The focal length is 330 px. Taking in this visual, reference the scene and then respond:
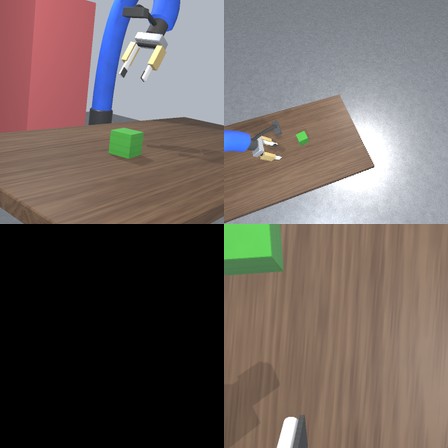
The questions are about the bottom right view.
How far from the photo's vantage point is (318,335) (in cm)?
32.0

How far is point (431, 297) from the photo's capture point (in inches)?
12.58

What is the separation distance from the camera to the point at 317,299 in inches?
12.64

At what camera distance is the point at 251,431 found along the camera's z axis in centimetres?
31.9

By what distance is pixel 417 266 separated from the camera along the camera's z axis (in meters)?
0.32

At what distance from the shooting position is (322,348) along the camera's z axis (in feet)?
1.05

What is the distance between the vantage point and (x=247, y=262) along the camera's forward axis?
0.28m

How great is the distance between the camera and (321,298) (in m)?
0.32

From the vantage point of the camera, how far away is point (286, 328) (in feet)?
1.05
